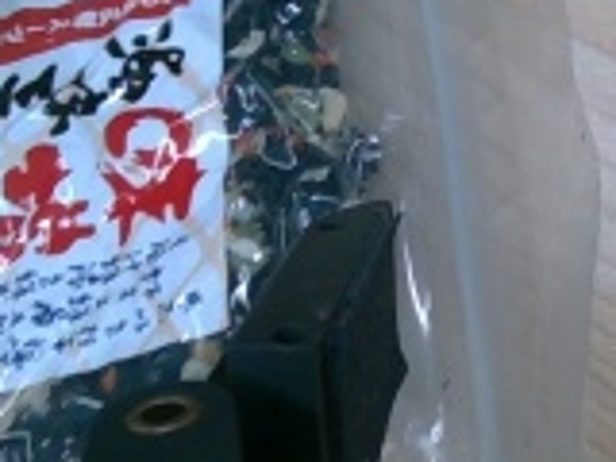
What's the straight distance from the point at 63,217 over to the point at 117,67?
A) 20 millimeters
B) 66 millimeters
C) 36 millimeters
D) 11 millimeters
C
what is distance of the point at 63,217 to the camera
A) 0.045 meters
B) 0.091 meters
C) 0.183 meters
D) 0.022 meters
C
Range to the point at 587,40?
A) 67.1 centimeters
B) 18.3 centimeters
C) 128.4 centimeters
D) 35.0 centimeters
B
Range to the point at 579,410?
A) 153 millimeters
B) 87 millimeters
A
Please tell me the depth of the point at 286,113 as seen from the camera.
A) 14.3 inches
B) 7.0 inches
B
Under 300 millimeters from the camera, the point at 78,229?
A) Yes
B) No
A
